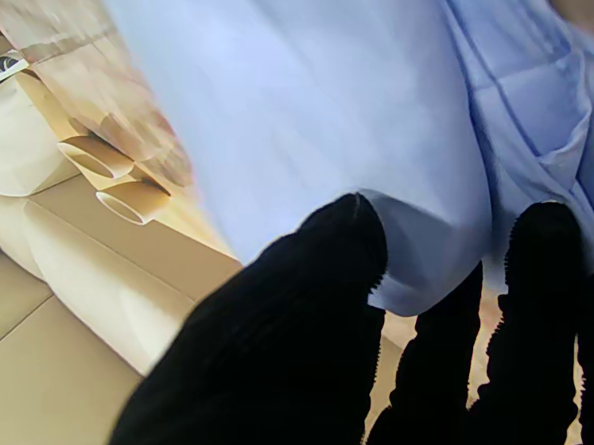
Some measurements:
The photo places the shirt at (332,79) at a depth of 12.7 cm.
The depth of pixel (498,230) exceeds that of pixel (249,326) by 5.9 cm.
Along the camera's viewing axis, pixel (546,193) is 11.0 cm out.
Pixel (6,433) appears at a camera distance of 39.8 cm.
